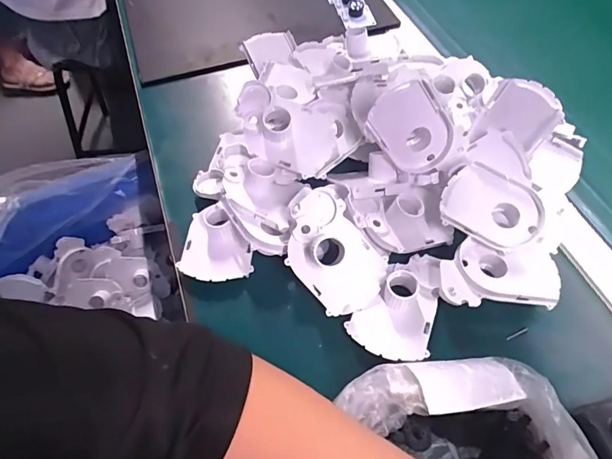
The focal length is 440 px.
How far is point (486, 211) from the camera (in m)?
0.387
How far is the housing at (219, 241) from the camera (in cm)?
41.3
